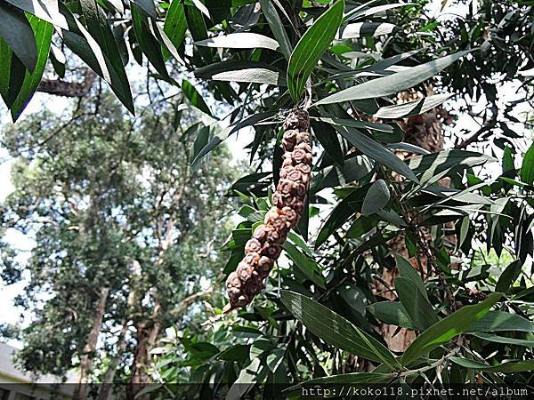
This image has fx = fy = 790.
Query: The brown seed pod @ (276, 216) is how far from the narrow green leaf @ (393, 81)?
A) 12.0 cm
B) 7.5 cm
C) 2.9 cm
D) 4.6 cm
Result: A) 12.0 cm
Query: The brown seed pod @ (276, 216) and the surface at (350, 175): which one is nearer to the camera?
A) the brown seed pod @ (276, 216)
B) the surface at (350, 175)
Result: A) the brown seed pod @ (276, 216)
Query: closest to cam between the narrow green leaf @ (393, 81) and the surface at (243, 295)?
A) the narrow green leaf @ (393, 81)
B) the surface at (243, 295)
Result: B) the surface at (243, 295)
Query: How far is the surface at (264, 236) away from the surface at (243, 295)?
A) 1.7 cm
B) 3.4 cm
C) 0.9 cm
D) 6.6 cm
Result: B) 3.4 cm
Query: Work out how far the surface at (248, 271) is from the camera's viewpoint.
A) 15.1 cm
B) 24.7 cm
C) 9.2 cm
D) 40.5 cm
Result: D) 40.5 cm
